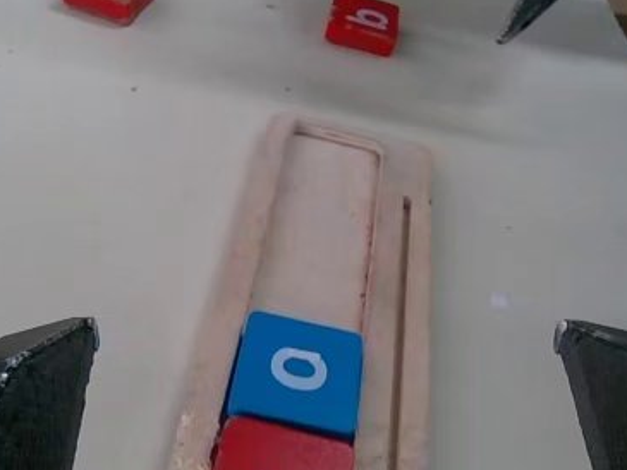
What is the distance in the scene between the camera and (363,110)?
0.267 metres

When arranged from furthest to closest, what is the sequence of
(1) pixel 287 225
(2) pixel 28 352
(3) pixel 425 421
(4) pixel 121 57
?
(4) pixel 121 57 > (1) pixel 287 225 > (3) pixel 425 421 > (2) pixel 28 352

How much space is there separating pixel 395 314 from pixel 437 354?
15 millimetres

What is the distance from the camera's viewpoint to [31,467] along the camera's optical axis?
0.239ft

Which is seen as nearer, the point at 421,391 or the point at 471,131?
the point at 421,391

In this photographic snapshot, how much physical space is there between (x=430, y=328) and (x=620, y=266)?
8.6 cm

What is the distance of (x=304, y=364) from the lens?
16.6cm

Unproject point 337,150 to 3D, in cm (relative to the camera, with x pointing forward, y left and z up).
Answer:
(24.1, -0.8, 2.9)

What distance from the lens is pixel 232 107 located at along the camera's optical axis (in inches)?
9.96

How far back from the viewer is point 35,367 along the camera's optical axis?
0.077 metres

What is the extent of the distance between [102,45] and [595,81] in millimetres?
219

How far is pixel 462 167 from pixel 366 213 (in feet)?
0.174

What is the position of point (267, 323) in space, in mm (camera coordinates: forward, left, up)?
(173, 12, -23)

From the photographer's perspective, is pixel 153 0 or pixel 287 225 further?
pixel 153 0

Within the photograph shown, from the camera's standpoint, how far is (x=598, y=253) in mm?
236

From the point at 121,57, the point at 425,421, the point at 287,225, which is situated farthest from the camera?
the point at 121,57

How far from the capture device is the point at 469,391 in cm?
18.0

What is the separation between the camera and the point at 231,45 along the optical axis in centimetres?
28.5

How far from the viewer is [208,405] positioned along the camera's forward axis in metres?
0.155

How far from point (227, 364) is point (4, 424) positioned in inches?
3.89

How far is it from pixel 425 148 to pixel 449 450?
0.405 feet

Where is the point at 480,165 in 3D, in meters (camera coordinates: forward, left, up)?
(0.256, -0.061, 0.025)
